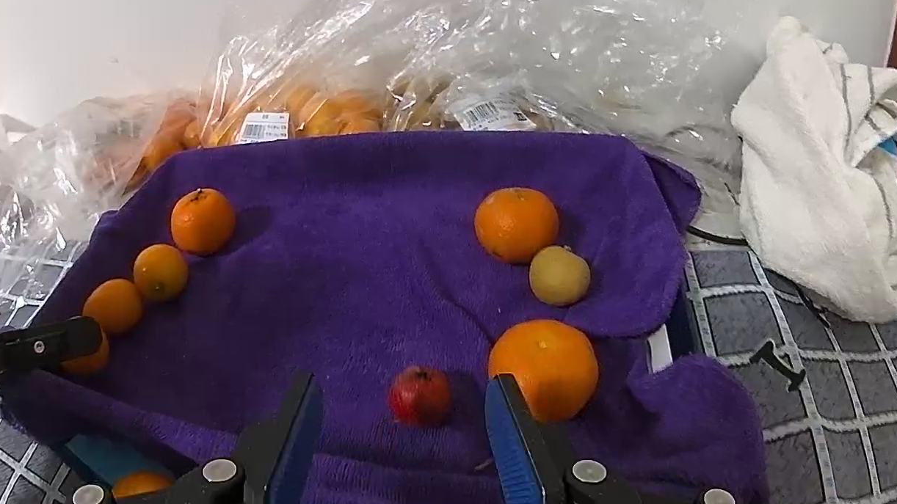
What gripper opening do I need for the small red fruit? 0.023 m
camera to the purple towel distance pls 0.235 m
